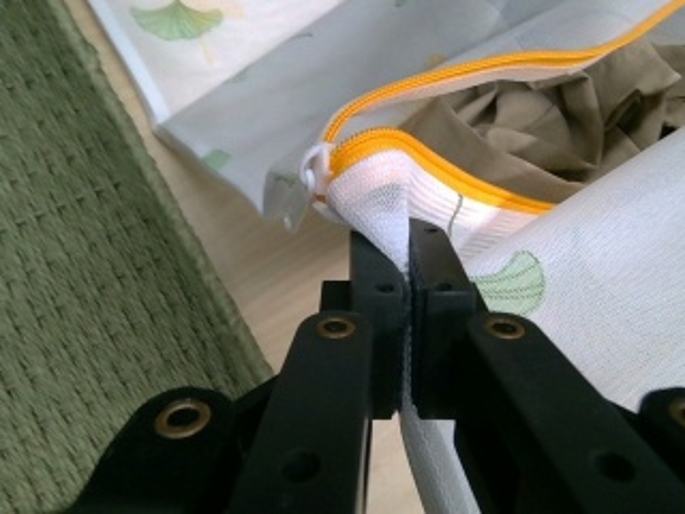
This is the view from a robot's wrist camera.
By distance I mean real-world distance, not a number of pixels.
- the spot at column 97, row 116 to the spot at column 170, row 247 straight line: 91mm
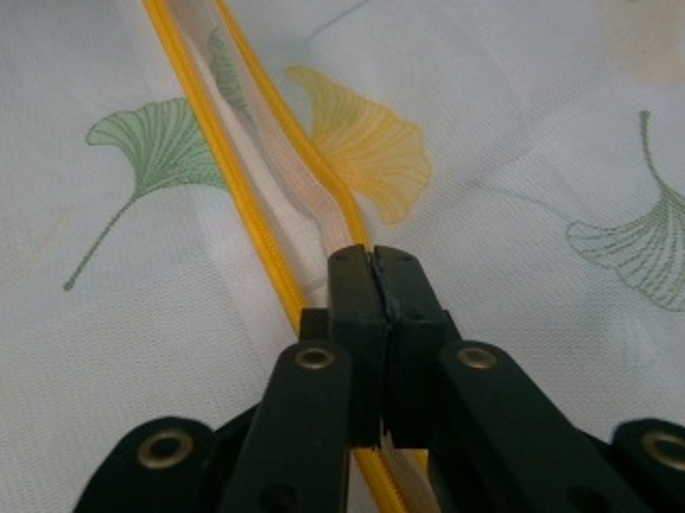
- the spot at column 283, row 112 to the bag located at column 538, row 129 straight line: 72mm
